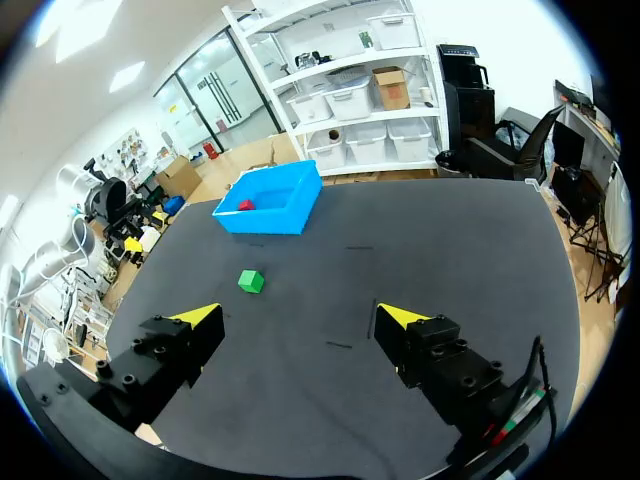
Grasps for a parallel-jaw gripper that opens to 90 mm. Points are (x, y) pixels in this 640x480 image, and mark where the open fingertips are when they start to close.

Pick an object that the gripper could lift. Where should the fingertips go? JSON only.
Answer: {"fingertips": [[245, 299], [265, 270]]}

